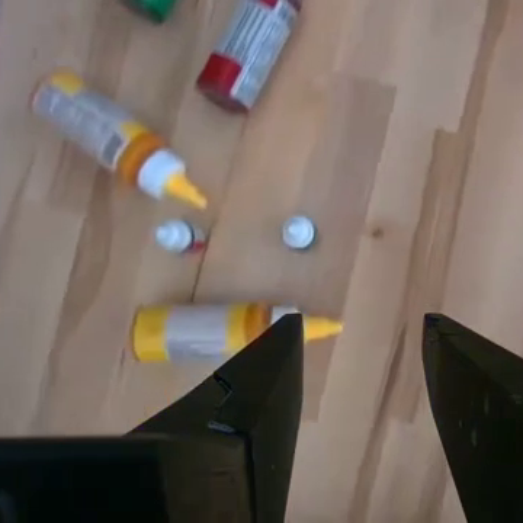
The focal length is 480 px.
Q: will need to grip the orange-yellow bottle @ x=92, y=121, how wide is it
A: Looks like 0.032 m.
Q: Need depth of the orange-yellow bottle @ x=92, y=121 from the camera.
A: Estimated at 0.274 m.
